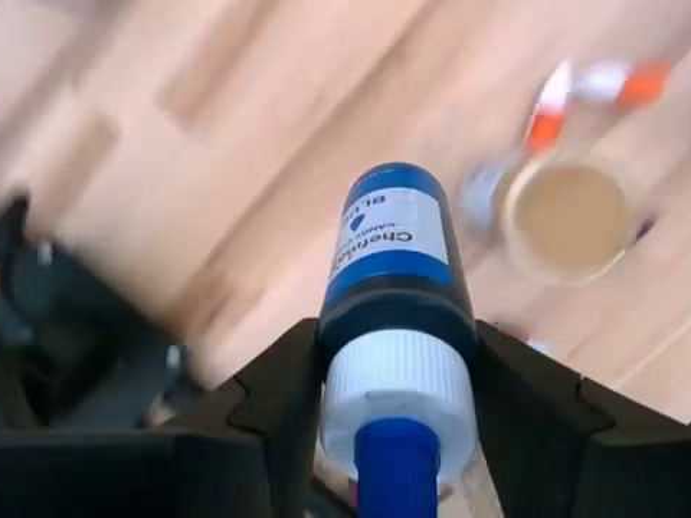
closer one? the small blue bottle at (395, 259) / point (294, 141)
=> I'd say the small blue bottle at (395, 259).
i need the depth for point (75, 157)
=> It's roughly 311 mm from the lens.
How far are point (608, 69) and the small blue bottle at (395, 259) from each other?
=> Around 269 mm.
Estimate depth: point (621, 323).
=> Maybe 325 mm.
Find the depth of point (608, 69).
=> Roughly 286 mm from the viewpoint.
